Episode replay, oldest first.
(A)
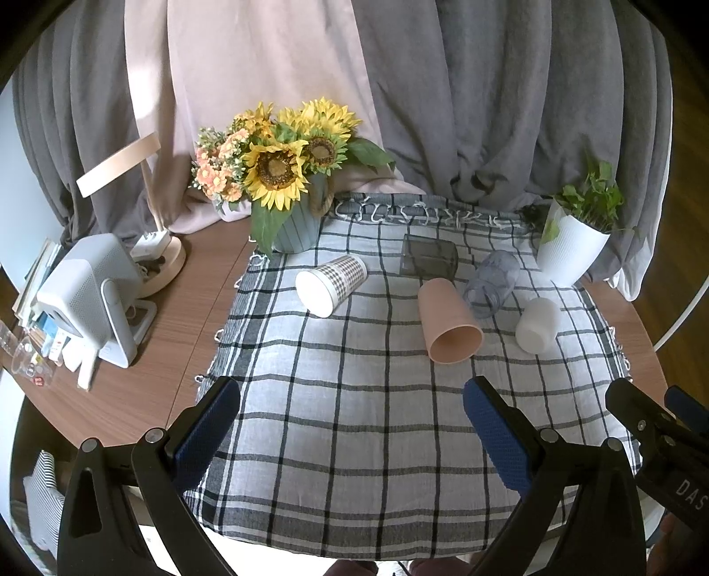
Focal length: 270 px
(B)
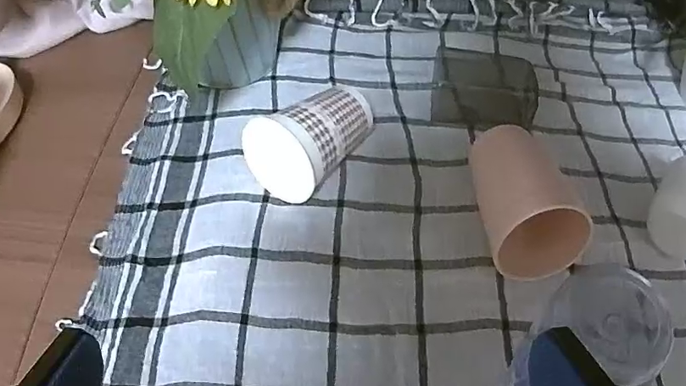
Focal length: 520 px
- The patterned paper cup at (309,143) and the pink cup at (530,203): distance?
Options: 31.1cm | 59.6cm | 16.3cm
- 16.3cm
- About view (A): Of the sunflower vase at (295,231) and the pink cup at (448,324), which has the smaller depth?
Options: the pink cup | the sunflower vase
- the pink cup
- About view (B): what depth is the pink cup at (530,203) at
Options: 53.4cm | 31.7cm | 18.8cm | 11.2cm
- 31.7cm
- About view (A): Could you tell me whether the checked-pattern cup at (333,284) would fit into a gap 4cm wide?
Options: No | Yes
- No
